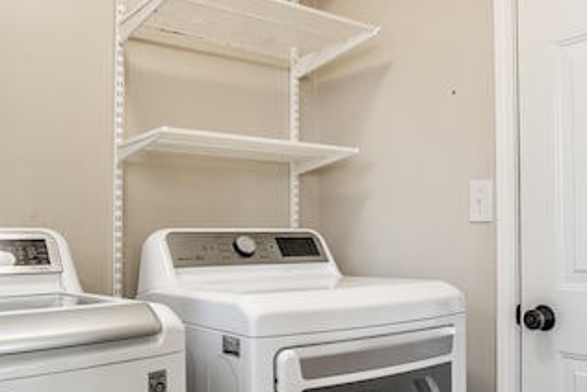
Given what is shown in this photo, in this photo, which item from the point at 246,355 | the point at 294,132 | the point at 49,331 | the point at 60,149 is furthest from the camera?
the point at 294,132

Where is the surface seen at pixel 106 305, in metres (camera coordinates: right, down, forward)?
(-0.35, 0.21, 1.12)

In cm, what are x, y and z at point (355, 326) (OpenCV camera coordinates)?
(14, 30, 133)

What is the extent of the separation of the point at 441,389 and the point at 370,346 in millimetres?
296

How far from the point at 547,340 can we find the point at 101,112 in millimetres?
1463

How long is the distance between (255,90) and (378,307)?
1151 millimetres

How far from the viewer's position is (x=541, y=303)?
1605 mm

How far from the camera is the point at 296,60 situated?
7.74 feet

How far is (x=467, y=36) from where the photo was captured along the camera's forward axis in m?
1.85

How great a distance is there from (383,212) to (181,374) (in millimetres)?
1113

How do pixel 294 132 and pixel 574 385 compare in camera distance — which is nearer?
pixel 574 385

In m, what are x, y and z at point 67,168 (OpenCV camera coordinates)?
(-0.68, -0.08, 1.80)

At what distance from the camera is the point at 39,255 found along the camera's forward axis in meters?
1.52

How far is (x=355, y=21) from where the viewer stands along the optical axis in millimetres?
2137

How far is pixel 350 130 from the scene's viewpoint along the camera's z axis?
2246mm

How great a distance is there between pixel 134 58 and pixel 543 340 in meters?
1.50

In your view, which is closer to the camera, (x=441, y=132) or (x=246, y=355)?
(x=246, y=355)

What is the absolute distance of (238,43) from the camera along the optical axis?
2.18 metres

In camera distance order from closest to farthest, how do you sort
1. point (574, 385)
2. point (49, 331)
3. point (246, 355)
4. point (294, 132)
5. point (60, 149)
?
1. point (49, 331)
2. point (246, 355)
3. point (574, 385)
4. point (60, 149)
5. point (294, 132)

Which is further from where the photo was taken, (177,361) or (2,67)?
(2,67)

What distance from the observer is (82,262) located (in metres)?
1.80

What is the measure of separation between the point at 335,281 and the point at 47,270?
82 centimetres

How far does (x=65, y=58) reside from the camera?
1.83 metres
